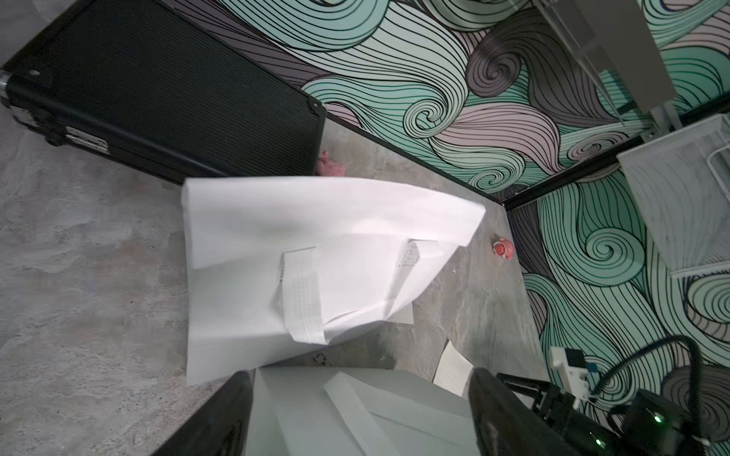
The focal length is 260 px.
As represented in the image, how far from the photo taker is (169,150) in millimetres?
282

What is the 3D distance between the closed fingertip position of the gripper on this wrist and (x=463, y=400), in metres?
0.241

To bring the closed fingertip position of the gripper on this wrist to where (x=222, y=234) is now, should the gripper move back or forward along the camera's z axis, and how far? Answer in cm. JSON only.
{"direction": "forward", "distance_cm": 2.5}

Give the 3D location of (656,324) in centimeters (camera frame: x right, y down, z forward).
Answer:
(66.0, 19.2, 56.7)

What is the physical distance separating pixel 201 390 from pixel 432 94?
59.4 cm

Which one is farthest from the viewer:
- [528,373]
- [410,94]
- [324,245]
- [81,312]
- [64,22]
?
[528,373]

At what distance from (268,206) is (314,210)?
2.8cm

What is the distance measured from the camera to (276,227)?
0.452 ft

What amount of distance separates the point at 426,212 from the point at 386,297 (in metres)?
0.096

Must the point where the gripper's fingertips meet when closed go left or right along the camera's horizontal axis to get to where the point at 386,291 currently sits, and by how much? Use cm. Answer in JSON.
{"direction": "right", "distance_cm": 2.5}

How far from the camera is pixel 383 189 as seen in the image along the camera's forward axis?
0.553 feet

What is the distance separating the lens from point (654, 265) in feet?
1.927

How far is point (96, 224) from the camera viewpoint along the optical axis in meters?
0.270

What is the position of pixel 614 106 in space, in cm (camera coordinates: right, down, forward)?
(42.1, -19.6, 42.3)

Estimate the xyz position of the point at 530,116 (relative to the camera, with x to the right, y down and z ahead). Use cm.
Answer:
(38.8, -24.6, 58.2)

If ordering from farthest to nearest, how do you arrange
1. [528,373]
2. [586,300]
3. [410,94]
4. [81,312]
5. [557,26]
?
[586,300], [528,373], [410,94], [557,26], [81,312]

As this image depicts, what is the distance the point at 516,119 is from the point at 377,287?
1.880 ft

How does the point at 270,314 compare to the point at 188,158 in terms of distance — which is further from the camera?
the point at 188,158

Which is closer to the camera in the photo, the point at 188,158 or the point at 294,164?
the point at 188,158

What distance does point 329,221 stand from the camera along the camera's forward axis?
16.0cm

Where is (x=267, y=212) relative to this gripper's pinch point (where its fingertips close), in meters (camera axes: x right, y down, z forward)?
(-0.047, -0.060, 0.034)

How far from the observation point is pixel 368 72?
0.496m

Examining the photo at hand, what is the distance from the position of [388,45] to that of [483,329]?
57.1 centimetres

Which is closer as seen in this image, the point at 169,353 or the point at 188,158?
the point at 169,353

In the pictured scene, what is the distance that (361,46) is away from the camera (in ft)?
1.499

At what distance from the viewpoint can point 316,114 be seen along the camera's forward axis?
1.377ft

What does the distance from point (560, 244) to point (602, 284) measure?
135 millimetres
